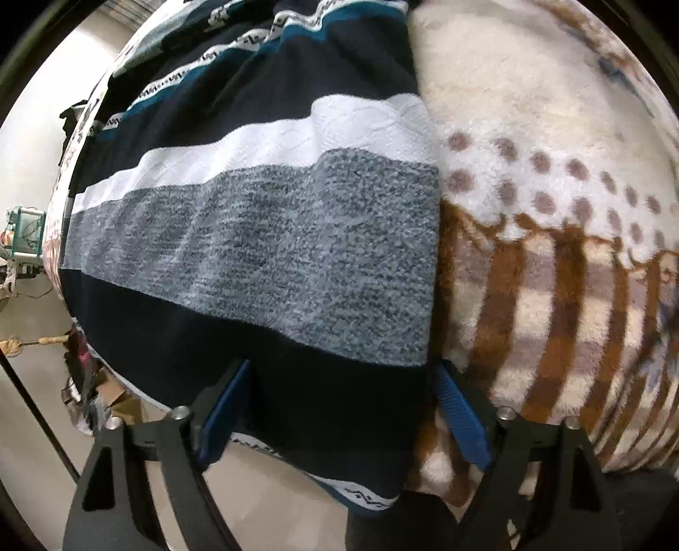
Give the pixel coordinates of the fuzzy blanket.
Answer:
(552,170)

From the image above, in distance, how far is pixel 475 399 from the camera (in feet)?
0.25

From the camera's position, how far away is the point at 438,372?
9.9 centimetres

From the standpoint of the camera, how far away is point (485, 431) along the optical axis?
0.203 ft

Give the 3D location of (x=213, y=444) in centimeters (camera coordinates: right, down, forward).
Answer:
(-4.0, 5.0, 6.4)

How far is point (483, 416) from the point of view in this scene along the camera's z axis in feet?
0.22

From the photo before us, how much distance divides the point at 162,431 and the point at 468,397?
105 millimetres

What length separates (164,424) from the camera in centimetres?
6.2

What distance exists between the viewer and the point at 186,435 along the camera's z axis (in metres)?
0.06

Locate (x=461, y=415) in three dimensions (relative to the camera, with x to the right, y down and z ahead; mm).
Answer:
(44, 46, 77)

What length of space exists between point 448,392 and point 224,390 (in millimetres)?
86

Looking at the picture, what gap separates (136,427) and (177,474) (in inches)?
1.23

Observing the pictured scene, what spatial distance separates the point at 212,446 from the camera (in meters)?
0.06

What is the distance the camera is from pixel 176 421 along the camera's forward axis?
6.5 centimetres
